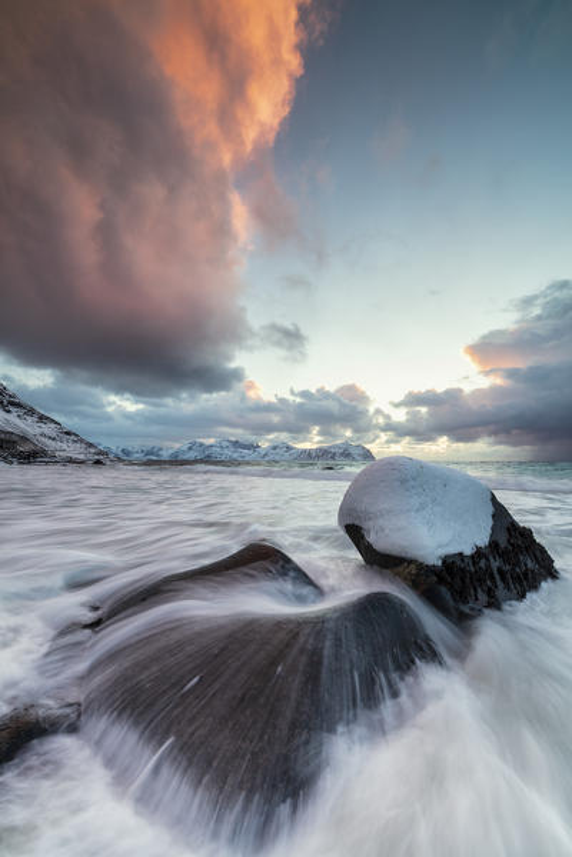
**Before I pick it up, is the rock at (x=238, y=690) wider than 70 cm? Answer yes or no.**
yes

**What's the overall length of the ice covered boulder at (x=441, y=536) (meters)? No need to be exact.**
Looks like 1.29 m.

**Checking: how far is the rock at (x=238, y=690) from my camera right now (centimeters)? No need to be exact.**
133 cm.

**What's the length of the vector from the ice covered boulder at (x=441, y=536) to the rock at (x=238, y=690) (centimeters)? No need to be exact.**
It comes to 150 cm.

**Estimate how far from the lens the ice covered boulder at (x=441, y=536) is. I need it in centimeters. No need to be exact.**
237 cm, roughly.

